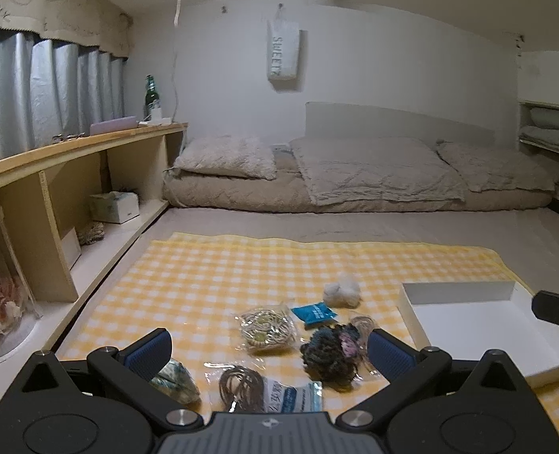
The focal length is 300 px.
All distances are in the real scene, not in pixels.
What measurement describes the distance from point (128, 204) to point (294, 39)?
94.8 centimetres

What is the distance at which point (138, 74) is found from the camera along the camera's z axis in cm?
117.7

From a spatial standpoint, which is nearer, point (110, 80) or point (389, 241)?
point (389, 241)

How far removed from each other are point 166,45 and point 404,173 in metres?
1.208

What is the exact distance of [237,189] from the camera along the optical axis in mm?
1030

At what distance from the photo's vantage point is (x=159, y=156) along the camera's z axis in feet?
3.266

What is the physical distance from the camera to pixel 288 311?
0.518 m

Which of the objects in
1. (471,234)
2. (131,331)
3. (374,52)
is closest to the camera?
(131,331)

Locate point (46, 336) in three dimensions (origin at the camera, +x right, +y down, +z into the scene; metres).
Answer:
(-0.367, 0.161, 0.336)

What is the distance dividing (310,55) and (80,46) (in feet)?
3.220

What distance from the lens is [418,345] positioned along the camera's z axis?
40.1cm

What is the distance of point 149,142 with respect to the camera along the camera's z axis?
97.5 centimetres

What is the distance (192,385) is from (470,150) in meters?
1.549

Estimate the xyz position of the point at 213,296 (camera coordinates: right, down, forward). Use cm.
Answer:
(-12.4, 12.9, 53.5)

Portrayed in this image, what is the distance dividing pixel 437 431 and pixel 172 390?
0.291m

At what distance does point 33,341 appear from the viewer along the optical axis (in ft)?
1.049

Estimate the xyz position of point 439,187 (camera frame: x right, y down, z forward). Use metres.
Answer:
(0.651, -0.175, 1.080)

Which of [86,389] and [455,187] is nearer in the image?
[86,389]

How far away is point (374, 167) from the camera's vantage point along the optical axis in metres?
1.118

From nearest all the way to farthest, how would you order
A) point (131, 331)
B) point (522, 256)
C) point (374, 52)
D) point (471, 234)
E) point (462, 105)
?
point (131, 331), point (522, 256), point (471, 234), point (374, 52), point (462, 105)

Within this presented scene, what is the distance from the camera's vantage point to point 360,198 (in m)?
1.052

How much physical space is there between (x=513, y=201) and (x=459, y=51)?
2.794ft

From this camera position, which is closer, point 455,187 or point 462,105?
point 455,187
